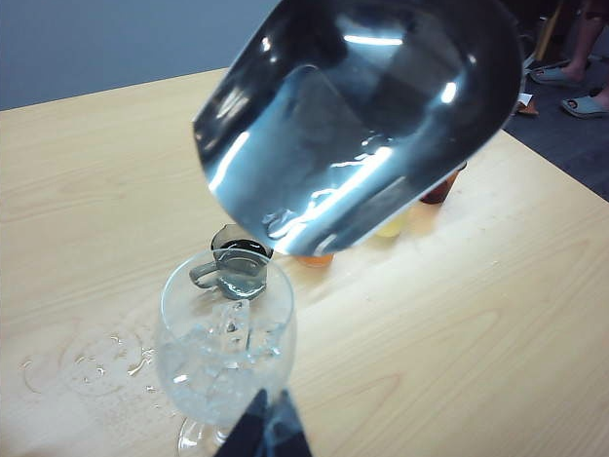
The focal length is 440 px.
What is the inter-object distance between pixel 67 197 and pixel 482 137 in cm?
47.5

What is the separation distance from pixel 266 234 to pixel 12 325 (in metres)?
0.334

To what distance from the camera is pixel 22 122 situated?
603 mm

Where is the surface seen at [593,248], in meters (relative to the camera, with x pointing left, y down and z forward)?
(-0.378, 0.027, 0.573)

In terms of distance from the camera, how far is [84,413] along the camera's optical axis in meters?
0.361

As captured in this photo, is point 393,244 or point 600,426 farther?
point 393,244

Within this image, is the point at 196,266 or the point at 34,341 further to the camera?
the point at 196,266

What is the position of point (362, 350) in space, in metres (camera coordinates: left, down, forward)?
(-0.057, 0.119, 0.430)

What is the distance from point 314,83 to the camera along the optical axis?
0.217 m

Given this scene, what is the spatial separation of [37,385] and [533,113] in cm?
254.6

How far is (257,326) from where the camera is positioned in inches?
17.09

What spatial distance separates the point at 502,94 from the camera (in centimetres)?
20.9

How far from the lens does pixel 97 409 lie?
364mm

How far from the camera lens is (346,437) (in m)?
0.371

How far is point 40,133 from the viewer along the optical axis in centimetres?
59.1

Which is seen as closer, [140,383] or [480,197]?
[140,383]

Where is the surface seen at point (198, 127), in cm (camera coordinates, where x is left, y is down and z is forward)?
(4.7, -4.5, 19.7)

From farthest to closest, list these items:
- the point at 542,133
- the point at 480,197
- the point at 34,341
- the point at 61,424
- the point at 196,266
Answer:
the point at 542,133
the point at 480,197
the point at 196,266
the point at 34,341
the point at 61,424

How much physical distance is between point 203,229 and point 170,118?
226 millimetres

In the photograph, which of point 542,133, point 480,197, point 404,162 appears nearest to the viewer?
point 404,162

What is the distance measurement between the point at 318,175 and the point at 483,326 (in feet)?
1.127

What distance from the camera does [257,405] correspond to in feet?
0.296

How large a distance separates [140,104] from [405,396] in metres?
0.542
